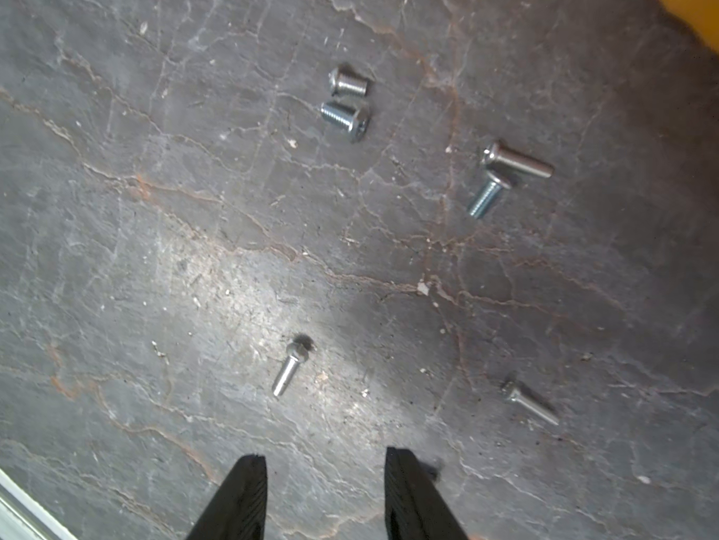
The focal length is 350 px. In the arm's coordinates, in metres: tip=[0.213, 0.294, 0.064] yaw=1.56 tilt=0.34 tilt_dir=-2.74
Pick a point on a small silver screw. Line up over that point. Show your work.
Small silver screw: pixel (296, 348)
Spot straight below the gripper: (346, 388)
Error right in the picture ≈ -0.020 m
Error up in the picture ≈ 0.018 m
Picture right, in the arm's axes = (cos(yaw), sin(yaw)) = (cos(1.56), sin(1.56)) = (0.011, 1.000)
Picture up, in the arm's axes = (-sin(yaw), cos(yaw)) = (-1.000, 0.011)
Move = error right × picture right + error up × picture up = -0.020 × (0.011, 1.000) + 0.018 × (-1.000, 0.011) = (-0.018, -0.020) m
Target = tip + move = (0.213, 0.294) + (-0.018, -0.020) = (0.195, 0.274) m
Distance to move = √((-0.018)² + (-0.020)²) = 0.027 m
Lined up to begin with (within 0.02 m)? 0.027 ≥ 0.02, so no
